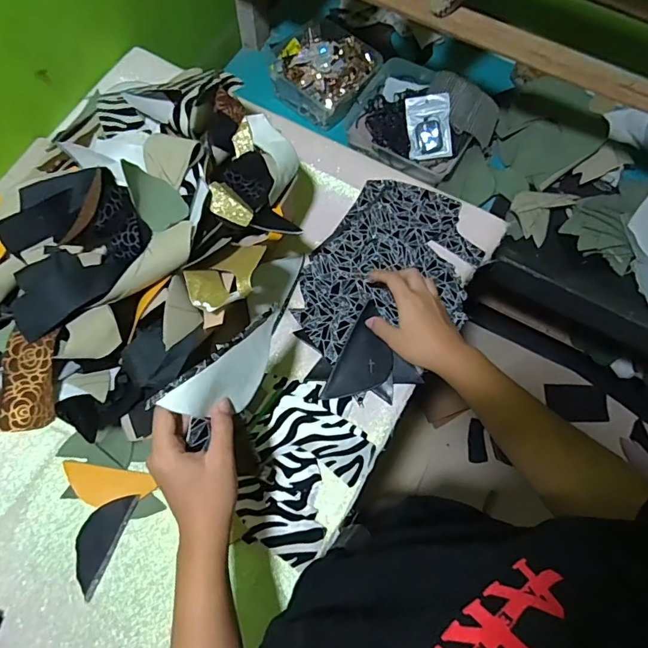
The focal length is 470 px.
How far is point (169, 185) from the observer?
1.564 ft

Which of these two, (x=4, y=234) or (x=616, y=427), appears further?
(x=616, y=427)

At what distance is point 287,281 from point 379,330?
14.9 cm

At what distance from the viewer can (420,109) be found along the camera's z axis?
751 millimetres

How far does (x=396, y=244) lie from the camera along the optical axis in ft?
2.03

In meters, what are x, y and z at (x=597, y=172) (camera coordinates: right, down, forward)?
(0.453, -0.251, 0.778)

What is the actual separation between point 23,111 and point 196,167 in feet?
1.04

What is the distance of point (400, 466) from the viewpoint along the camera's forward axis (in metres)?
1.29

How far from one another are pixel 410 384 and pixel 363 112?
0.48 meters

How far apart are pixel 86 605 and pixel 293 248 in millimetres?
462

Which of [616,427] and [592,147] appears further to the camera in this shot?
[616,427]

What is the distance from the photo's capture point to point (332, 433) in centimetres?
54.5

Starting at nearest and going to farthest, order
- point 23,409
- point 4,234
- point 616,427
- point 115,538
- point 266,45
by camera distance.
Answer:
point 23,409 < point 4,234 < point 115,538 < point 266,45 < point 616,427

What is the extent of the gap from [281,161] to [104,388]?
28.8 cm

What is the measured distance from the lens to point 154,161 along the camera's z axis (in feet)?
1.57

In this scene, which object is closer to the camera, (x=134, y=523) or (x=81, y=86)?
(x=134, y=523)

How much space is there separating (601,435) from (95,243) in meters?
1.35

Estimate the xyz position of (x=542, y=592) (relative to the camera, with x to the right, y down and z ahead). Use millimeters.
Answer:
(88, 107, 188)

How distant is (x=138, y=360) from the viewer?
422 millimetres

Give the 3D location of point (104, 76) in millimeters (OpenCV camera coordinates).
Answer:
(-318, -358, 681)

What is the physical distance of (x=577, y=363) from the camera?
1.32m

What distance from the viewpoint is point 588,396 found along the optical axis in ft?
4.38

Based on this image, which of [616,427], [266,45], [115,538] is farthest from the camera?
[616,427]
